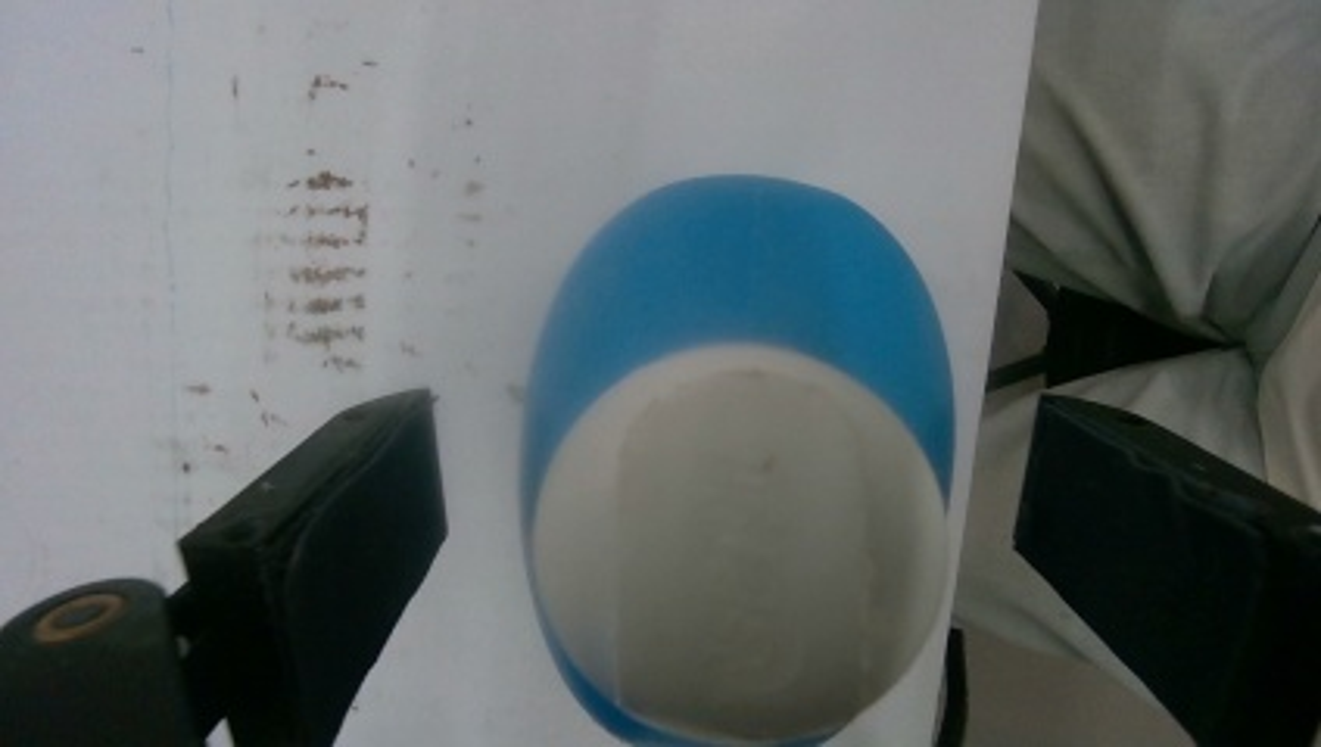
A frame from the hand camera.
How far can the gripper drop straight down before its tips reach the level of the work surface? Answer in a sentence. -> The tips are 0.128 m up.
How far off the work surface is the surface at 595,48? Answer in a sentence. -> Its height is 0.000 m.
